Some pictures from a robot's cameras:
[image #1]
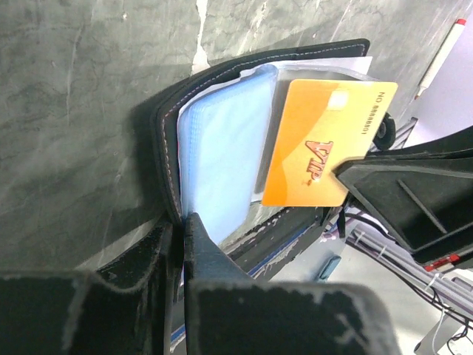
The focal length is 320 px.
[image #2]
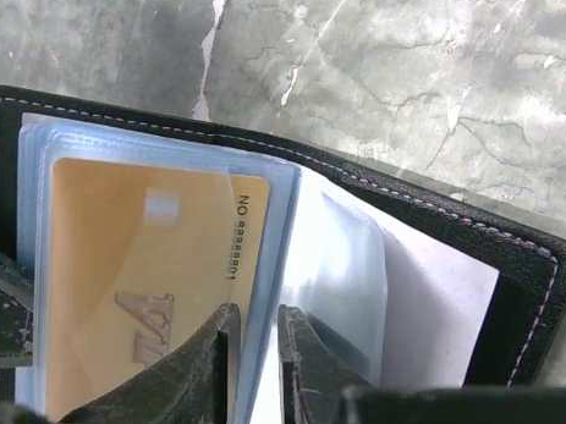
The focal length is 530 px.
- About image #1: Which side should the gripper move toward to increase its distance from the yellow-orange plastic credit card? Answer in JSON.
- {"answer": "left"}
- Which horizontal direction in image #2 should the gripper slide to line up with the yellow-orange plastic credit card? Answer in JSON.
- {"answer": "left"}
